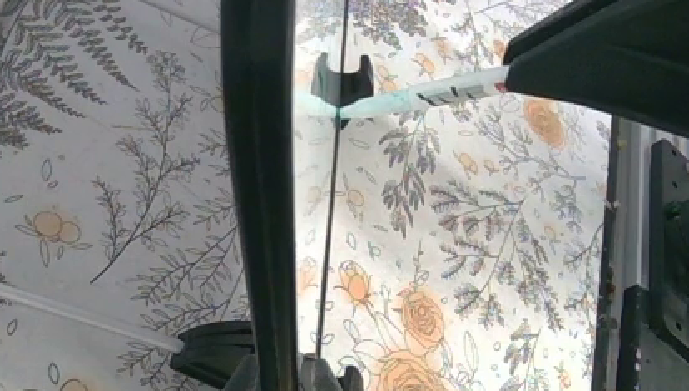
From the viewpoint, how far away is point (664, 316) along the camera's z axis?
0.445m

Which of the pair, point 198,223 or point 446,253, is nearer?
point 198,223

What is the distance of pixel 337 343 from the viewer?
0.292 metres

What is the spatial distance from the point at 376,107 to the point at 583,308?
17.7 cm

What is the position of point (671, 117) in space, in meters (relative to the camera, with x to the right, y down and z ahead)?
(0.119, -0.028, 0.273)

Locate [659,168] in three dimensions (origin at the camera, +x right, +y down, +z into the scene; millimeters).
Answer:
(230, -18, 545)

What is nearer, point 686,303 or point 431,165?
point 431,165

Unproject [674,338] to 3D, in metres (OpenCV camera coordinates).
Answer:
(0.201, 0.088, 0.442)

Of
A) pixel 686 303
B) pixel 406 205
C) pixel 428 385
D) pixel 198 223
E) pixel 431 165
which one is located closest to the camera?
pixel 198 223

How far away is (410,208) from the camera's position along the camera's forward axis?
365mm

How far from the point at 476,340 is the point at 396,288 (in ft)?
0.166

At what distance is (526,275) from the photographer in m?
0.398

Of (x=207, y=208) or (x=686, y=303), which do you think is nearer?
(x=207, y=208)

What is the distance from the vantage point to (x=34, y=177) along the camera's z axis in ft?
0.812

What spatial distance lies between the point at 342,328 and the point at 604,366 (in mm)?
185

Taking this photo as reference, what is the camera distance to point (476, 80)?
287mm

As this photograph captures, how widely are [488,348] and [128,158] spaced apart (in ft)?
0.629

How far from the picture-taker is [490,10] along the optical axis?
53.3 cm

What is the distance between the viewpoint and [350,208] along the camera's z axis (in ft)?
1.110

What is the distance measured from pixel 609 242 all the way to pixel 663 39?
24.0 cm

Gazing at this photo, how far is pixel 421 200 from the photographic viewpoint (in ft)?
1.232

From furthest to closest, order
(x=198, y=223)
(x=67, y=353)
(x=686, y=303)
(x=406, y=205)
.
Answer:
1. (x=686, y=303)
2. (x=406, y=205)
3. (x=198, y=223)
4. (x=67, y=353)

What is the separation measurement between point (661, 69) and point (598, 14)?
0.030 meters
